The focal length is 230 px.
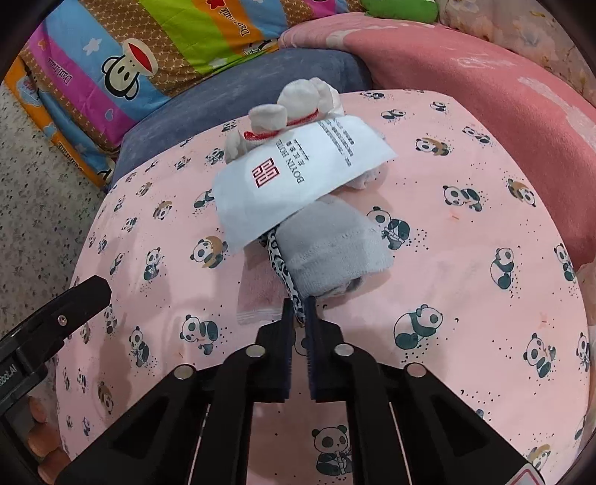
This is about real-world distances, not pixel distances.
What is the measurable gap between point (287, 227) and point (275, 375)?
7.2 cm

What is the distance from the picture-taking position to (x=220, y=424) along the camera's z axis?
0.04 m

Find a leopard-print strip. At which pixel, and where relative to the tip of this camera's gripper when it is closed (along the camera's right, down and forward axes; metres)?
[283, 269], offset (-0.009, -0.027, -0.012)

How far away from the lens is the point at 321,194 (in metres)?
0.12

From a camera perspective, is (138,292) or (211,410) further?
(138,292)

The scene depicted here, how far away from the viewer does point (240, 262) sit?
6.55 inches

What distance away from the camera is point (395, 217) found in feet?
0.50

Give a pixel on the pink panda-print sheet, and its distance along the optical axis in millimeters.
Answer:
[466, 261], 123 millimeters

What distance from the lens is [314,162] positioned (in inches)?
4.67

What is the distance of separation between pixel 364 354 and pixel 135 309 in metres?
0.20

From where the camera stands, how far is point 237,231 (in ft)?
0.42

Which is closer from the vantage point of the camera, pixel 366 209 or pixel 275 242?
pixel 275 242

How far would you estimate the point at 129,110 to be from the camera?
49.6 cm

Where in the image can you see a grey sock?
(332, 257)

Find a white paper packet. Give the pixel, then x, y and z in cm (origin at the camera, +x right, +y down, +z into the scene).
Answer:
[298, 172], at (-0.1, -4.3, 12.0)

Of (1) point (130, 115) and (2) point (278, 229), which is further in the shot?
(1) point (130, 115)

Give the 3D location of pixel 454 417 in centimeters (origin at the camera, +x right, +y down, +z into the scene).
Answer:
(4.6, 4.9, 4.3)

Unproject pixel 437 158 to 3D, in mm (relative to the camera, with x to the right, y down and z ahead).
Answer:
(125, -84, 169)

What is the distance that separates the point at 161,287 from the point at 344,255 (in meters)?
0.16

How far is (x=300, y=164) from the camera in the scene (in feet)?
0.40
